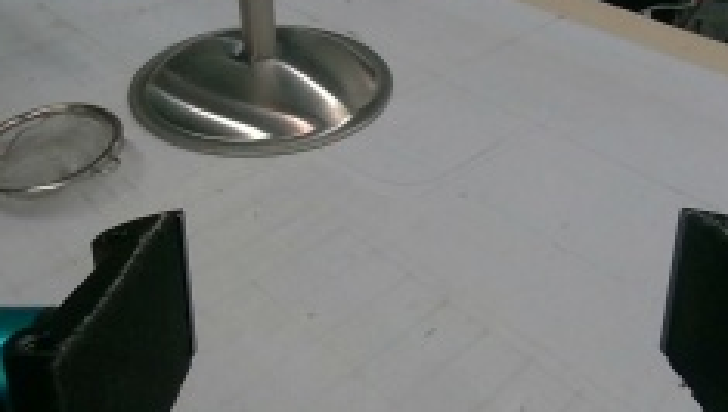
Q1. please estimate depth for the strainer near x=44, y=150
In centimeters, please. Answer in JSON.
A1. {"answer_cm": 33.3}

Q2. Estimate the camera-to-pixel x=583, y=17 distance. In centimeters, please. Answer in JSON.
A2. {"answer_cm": 49.0}

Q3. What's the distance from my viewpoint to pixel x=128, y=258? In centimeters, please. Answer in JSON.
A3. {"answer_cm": 8.5}

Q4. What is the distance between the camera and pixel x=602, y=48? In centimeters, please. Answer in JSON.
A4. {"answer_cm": 43.0}

